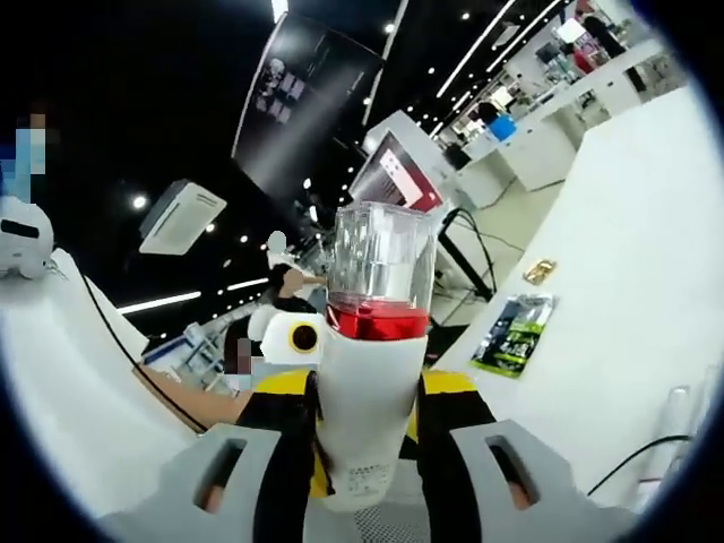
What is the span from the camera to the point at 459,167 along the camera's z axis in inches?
128.55

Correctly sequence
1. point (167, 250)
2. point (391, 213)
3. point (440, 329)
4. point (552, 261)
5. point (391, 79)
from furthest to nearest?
1. point (391, 79)
2. point (167, 250)
3. point (440, 329)
4. point (552, 261)
5. point (391, 213)

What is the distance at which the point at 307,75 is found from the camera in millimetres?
444

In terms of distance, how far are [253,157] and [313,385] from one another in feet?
2.762

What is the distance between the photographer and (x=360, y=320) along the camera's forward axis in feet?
0.250

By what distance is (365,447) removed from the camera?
0.263 feet

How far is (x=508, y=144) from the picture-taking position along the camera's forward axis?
2114 mm

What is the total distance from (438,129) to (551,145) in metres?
3.605

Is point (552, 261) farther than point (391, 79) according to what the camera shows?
No

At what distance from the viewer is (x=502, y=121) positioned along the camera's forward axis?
216.4cm

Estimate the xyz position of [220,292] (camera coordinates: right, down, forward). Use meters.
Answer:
(-3.147, 0.564, 4.561)

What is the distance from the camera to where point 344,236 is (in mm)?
80

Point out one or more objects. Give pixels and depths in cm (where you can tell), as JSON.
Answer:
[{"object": "green sachet", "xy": [511, 336], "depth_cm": 31.5}, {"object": "monitor", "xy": [395, 175], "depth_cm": 58.5}, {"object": "table", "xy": [634, 283]}]

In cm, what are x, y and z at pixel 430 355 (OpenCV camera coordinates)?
(47.0, 62.8, 156.4)

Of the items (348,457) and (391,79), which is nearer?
(348,457)

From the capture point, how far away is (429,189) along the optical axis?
0.520 meters

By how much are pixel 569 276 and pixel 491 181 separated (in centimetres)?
355.7

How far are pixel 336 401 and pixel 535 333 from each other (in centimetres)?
33.6
